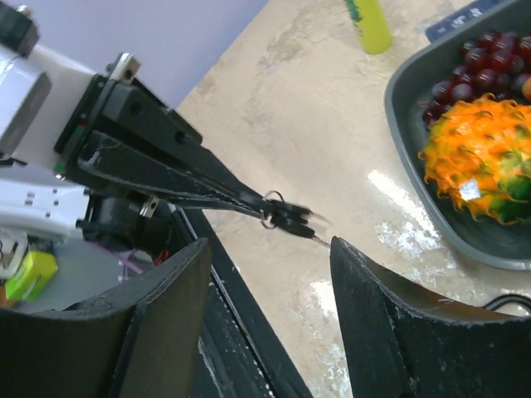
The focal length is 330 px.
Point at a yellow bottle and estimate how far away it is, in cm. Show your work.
Location: (367, 16)
Endpoints: (357, 28), (385, 18)
Span in the image = √((385 − 357)² + (28 − 18)²) = 30 px
True span ≈ 3.8 cm
Distance from the camera = focal length × true span / span in the image = 330 × 3.8 / 30 = 41.8 cm
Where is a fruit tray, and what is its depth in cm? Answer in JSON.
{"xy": [500, 246], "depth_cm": 30.9}
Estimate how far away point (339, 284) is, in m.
0.125
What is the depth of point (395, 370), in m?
0.070
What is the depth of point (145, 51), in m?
0.627
